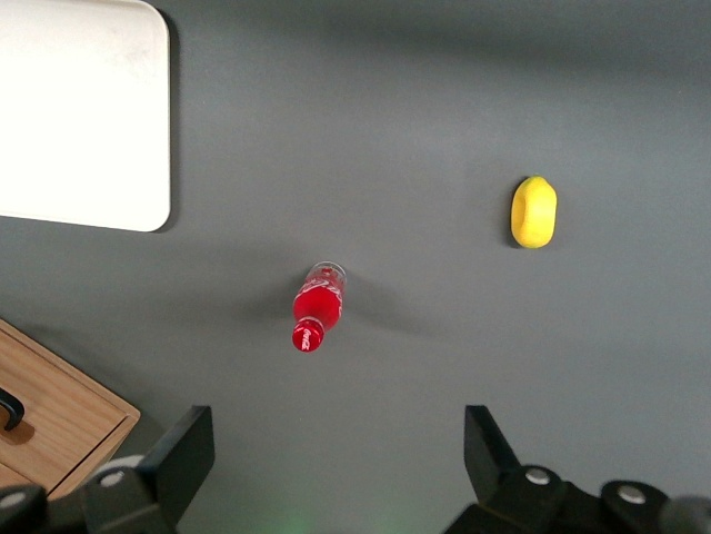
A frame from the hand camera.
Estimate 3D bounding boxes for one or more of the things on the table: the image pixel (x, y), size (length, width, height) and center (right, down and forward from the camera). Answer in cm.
1. red soda bottle: [318, 305], [4.6, 3.7, 18.8], [-3.7, 3.2, 48.2] cm

